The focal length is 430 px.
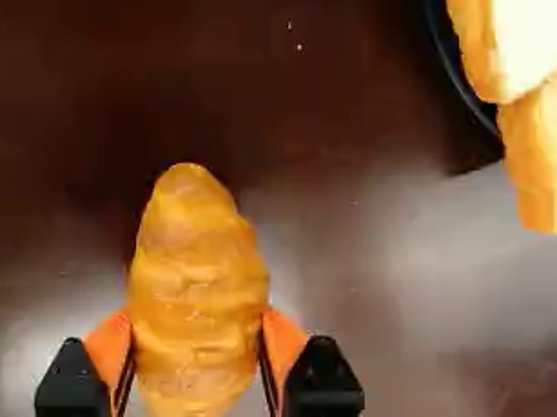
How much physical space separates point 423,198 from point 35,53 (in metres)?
0.186

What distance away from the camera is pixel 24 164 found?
163 millimetres

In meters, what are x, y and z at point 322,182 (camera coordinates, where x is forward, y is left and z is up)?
(0.210, -0.019, 0.012)

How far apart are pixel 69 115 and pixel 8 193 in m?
0.043

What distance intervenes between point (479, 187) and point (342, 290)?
85mm

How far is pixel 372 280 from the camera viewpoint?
244 mm

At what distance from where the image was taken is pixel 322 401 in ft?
0.418

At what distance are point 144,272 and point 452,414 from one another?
0.263 m

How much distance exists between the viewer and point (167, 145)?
0.180m

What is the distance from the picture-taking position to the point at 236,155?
191 millimetres

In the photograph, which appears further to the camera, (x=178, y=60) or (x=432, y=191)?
(x=432, y=191)

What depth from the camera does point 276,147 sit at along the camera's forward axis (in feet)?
0.642

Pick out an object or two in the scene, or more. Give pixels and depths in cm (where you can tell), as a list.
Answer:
- croissant (195,269): 15.0 cm
- black plate (436,4)

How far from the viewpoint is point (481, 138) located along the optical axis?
227 millimetres

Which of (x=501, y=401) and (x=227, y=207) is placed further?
(x=501, y=401)

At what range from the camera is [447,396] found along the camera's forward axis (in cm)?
30.4

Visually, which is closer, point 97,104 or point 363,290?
point 97,104

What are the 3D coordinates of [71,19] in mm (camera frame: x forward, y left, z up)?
(151, 74, 69)
